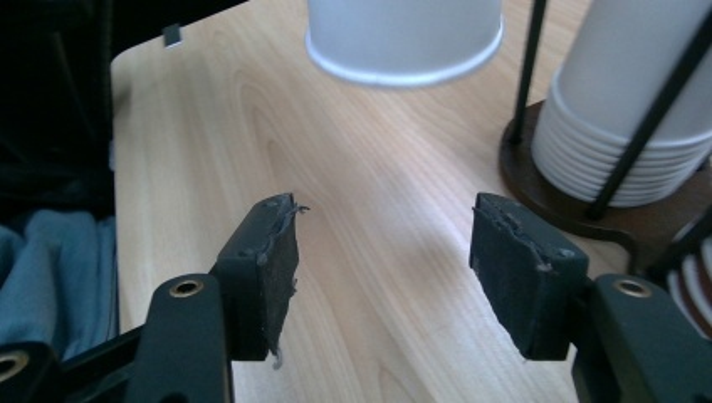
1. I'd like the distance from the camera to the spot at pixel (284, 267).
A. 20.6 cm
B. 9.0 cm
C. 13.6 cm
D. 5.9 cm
B
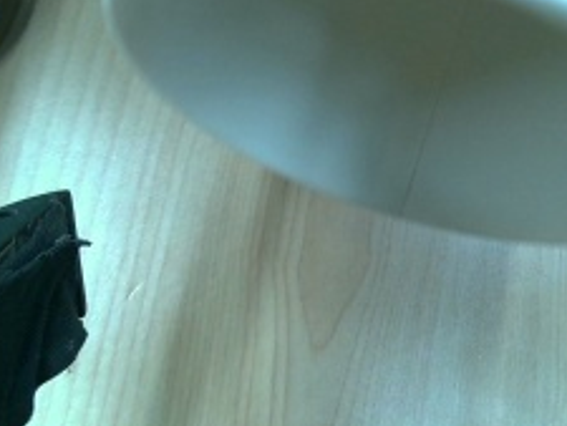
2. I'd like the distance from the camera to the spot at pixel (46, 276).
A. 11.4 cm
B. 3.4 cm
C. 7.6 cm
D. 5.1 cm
C
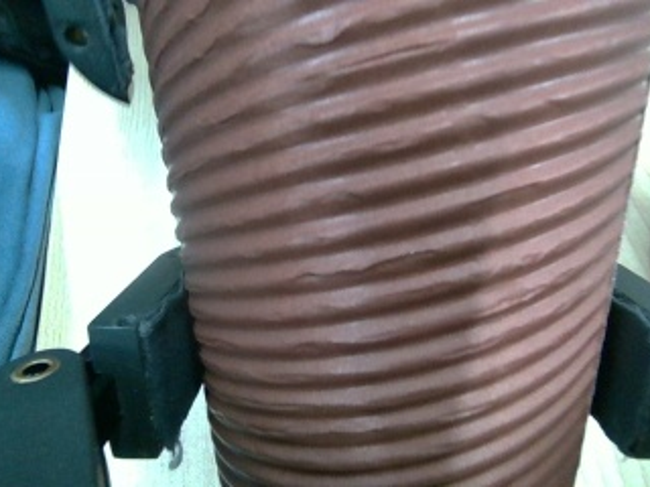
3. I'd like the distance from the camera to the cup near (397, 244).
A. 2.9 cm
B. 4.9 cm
B
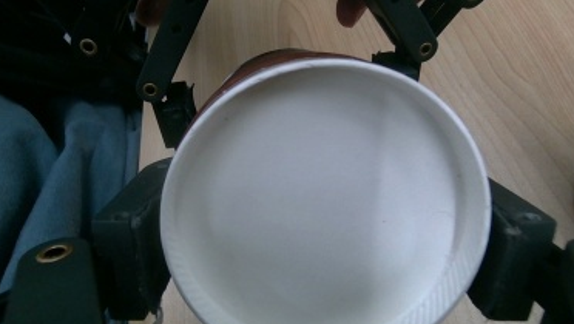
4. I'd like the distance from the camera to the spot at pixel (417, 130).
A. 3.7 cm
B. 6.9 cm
B
